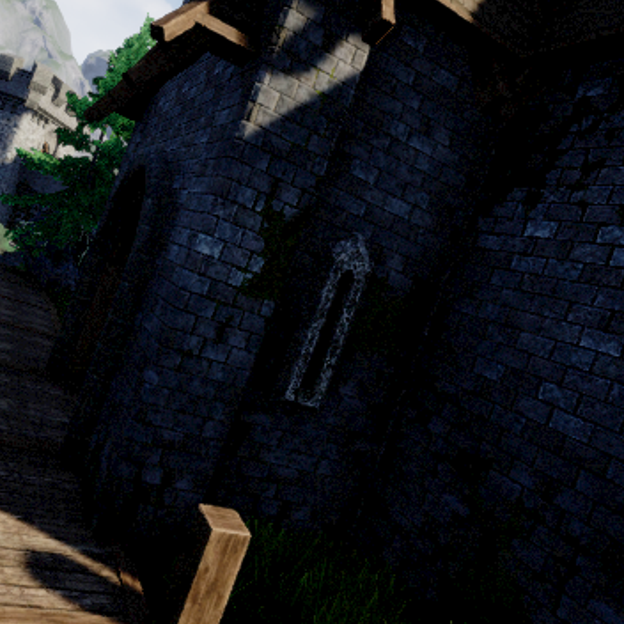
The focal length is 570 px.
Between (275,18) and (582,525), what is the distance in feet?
16.6

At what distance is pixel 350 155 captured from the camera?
19.5 ft

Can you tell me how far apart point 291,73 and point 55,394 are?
606cm

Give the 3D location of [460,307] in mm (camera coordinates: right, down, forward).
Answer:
(1594, -78, 6544)

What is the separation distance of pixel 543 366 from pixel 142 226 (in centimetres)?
442

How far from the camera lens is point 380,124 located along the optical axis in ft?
19.8

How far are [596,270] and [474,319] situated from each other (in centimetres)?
133

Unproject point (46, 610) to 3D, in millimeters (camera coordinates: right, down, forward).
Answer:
(-1928, 2144, 4040)

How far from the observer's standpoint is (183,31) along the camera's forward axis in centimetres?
478

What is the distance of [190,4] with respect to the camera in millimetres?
4890

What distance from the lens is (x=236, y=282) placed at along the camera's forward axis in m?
5.39

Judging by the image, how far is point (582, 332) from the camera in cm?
530

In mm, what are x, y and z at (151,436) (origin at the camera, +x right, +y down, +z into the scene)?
(-1536, 1165, 5301)

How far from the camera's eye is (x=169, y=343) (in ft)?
17.0

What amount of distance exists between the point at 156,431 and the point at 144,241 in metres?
2.25

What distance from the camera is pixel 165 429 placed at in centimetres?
536

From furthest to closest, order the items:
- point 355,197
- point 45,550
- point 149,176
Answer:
point 149,176 > point 355,197 > point 45,550

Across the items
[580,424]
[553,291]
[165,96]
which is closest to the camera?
[580,424]

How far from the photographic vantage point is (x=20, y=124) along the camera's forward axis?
135ft

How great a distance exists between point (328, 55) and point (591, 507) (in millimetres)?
4481

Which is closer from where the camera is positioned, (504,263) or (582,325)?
(582,325)

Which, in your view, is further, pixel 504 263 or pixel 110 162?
pixel 110 162
